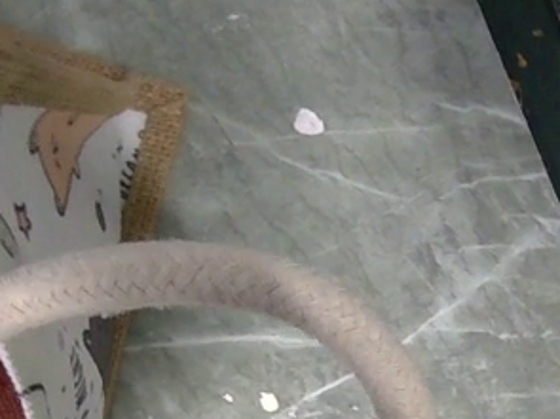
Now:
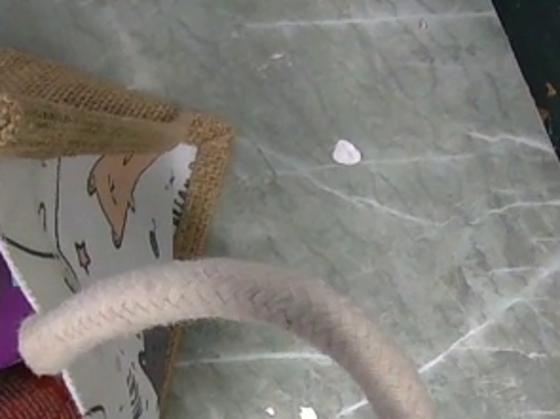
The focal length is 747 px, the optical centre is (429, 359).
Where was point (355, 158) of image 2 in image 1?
[318, 128]
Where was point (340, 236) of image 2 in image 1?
[302, 211]
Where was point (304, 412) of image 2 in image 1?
[265, 398]
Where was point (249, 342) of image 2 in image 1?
[204, 324]
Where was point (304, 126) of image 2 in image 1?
[263, 93]
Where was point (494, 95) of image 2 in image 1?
[464, 64]
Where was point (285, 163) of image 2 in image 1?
[243, 133]
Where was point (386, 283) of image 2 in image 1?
[351, 261]
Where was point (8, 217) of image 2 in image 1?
out of view
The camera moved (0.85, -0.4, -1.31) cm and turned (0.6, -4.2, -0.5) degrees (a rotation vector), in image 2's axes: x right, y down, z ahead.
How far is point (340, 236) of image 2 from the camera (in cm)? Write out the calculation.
In image 1: (302, 211)
Lens distortion: small
Corrected for the turn = (302, 211) rotated by (-0.6, 4.2, 0.5) degrees = (359, 220)
Parallax in x = 359 − 340 = 19 px
Pixels from centre = 359 − 429 = -70 px
Depth = (focal length × move right − pixels from centre × move ahead) ÷ parallax = (747 × 0.85 − (-70) × (-1.31)) ÷ 19 = (634.95 − 91.7) ÷ 19 = 543.25 ÷ 19 = 28.6 cm
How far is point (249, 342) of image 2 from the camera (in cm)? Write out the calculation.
In image 1: (204, 324)
Lens distortion: small
Corrected for the turn = (204, 324) rotated by (-0.6, 4.2, 0.5) degrees = (263, 331)
Parallax in x = 263 − 249 = 14 px
Pixels from centre = 263 − 429 = -166 px
Depth = (focal length × move right − pixels from centre × move ahead) ÷ parallax = (747 × 0.85 − (-166) × (-1.31)) ÷ 14 = (634.95 − 217.46) ÷ 14 = 417.49 ÷ 14 = 29.8 cm
